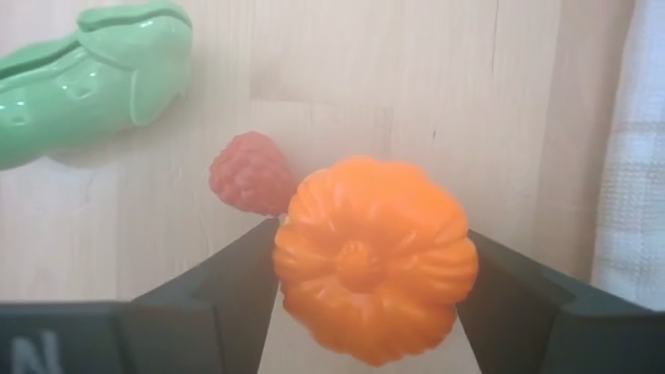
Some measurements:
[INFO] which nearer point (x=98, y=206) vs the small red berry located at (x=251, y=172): The small red berry located at (x=251, y=172).
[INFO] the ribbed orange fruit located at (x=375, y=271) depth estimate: 7.8 cm.
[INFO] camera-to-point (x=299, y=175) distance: 11.4 cm.
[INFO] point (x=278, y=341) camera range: 11.5 cm.
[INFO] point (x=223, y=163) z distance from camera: 9.7 cm.
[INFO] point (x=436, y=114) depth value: 10.8 cm.
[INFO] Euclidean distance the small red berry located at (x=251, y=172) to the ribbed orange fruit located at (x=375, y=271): 4.5 cm.
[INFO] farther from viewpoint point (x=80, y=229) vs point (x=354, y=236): Point (x=80, y=229).
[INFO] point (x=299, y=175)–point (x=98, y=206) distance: 7.6 cm.
